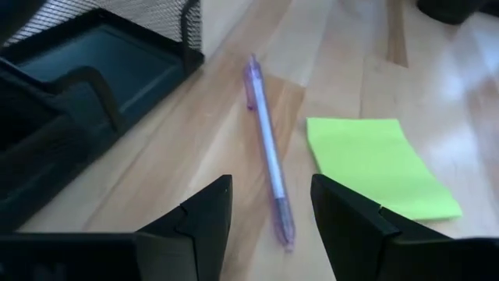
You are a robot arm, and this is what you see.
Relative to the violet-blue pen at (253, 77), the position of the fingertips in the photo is lower.
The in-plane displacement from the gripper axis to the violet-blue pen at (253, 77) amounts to 9 millimeters to the left and 36 millimeters up.
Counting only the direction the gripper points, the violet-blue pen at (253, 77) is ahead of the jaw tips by 105 millimeters.
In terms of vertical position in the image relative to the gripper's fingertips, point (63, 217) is further down.
